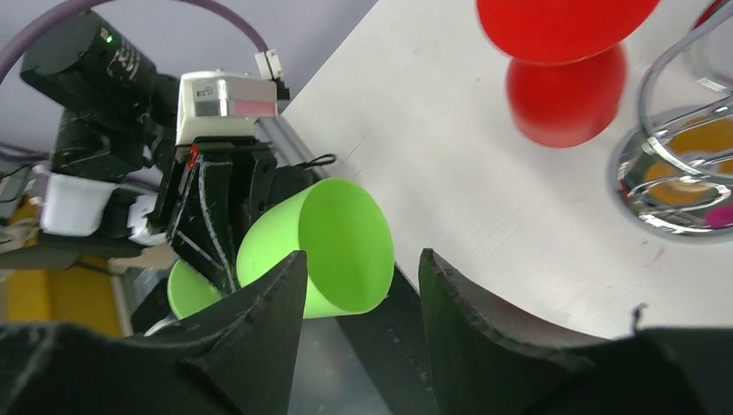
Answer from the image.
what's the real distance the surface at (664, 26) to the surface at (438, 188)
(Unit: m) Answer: Approximately 0.328 m.
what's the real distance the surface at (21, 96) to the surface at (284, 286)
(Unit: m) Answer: Approximately 0.778 m.
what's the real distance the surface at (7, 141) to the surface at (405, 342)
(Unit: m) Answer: Approximately 0.774 m.
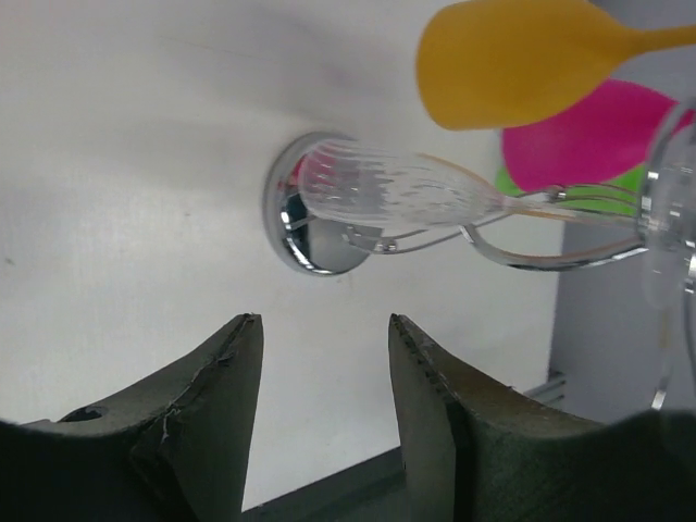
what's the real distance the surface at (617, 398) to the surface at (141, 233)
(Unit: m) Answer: Approximately 0.863 m.
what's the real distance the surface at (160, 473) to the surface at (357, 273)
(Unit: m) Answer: Approximately 0.482 m.
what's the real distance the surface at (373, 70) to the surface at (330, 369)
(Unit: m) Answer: Approximately 0.336 m.
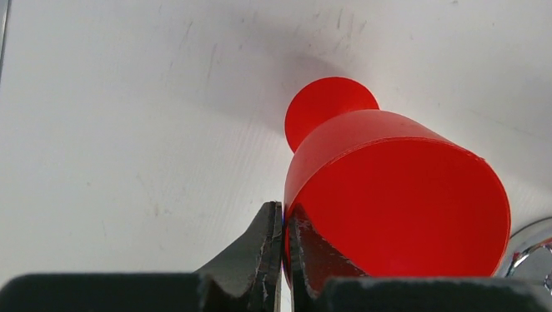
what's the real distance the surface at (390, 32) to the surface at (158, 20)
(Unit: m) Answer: Approximately 0.208 m.
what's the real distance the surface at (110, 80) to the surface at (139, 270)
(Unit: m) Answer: Approximately 0.195 m.
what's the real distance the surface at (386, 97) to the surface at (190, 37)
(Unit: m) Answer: Approximately 0.187 m.
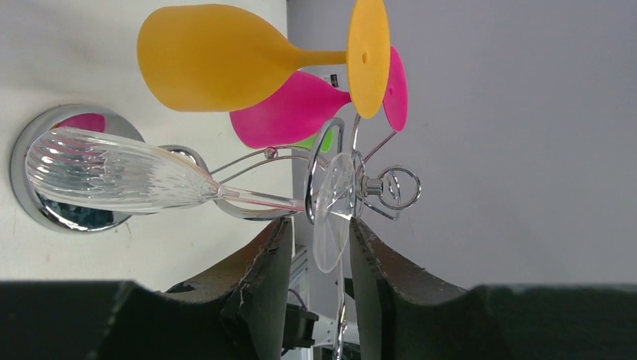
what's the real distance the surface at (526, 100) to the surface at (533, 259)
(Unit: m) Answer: Approximately 0.382 m.
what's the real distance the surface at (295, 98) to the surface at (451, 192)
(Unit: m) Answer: Approximately 0.633 m.
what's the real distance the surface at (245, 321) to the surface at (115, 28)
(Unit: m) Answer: Approximately 0.477 m.
